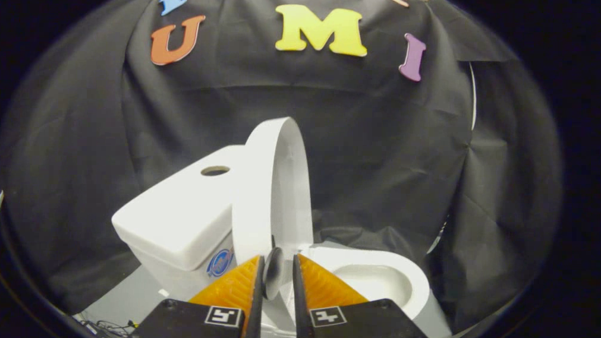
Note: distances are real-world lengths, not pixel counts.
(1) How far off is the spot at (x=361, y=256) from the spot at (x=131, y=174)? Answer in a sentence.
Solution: My estimate is 1.216 m.
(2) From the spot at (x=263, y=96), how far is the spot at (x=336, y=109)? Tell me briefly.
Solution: About 0.331 m apart.
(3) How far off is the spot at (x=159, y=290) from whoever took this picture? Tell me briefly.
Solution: Maybe 0.534 m.
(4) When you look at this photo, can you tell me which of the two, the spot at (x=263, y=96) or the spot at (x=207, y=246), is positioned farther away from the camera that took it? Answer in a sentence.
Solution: The spot at (x=263, y=96) is more distant.
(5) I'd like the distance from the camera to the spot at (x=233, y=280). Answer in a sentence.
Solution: I'd say 0.095 m.
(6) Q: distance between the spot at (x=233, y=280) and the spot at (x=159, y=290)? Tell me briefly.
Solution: roughly 0.968 m
